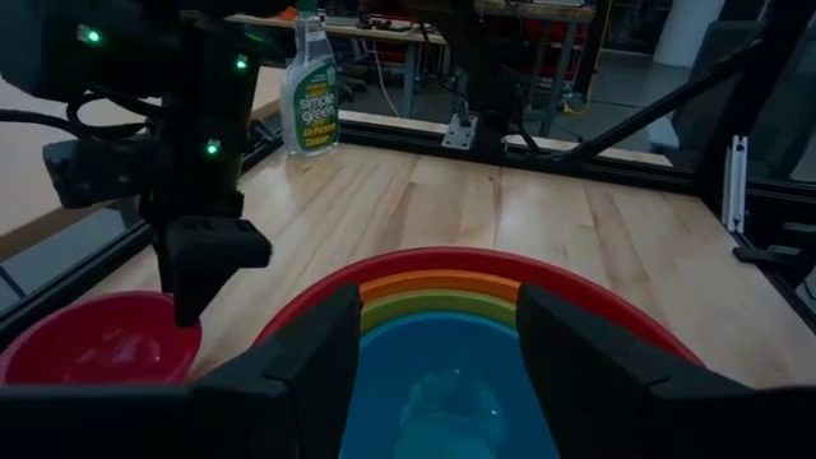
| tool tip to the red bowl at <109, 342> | 328 mm |
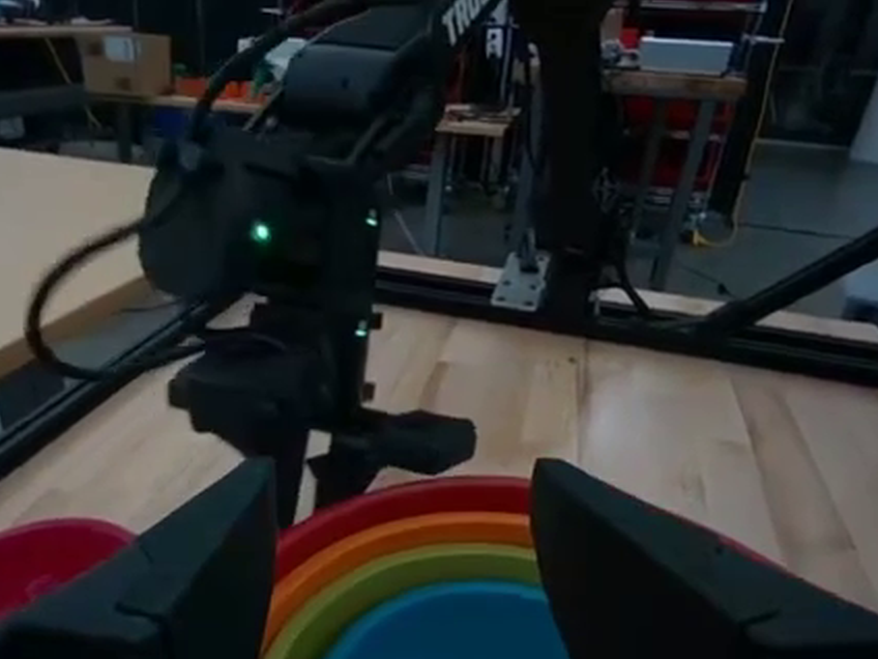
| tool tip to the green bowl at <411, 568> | 200 mm |
